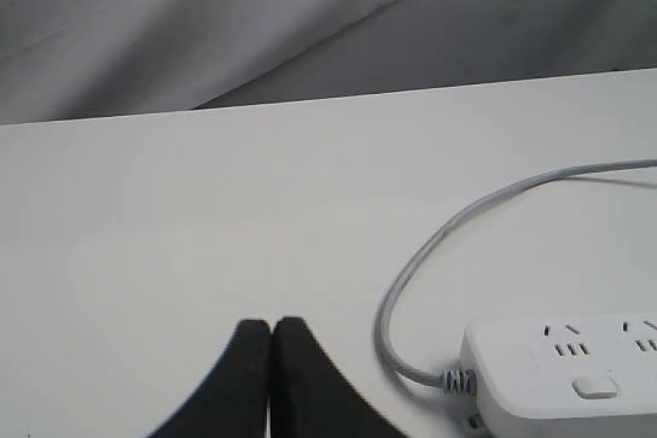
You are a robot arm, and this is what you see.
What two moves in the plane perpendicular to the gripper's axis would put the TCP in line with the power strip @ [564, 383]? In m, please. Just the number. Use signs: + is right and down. 0.143, 0.103
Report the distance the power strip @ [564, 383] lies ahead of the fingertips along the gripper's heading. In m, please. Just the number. 0.147
